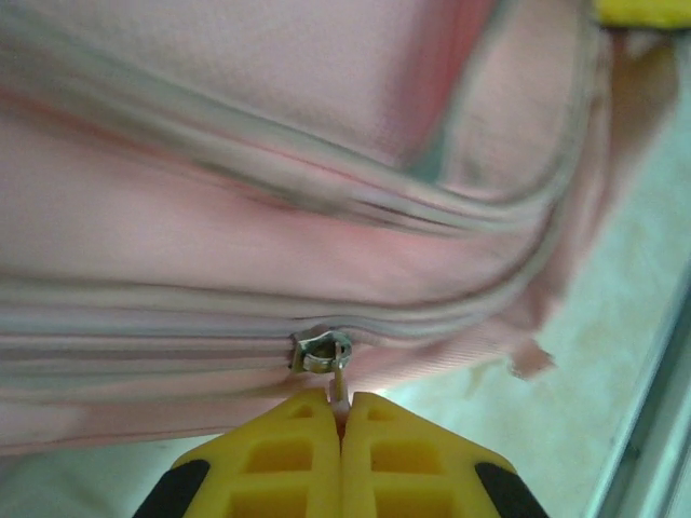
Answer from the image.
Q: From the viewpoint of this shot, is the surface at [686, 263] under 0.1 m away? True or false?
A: false
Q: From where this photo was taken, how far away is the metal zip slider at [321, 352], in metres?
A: About 0.105 m.
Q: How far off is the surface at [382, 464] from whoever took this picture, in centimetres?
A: The camera is 7.3 cm from the surface at [382, 464].
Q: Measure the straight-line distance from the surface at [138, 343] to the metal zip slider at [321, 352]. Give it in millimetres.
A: Close to 41 mm.
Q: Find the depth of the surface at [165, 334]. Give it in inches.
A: Roughly 3.4 in.
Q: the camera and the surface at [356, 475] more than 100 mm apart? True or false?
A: false
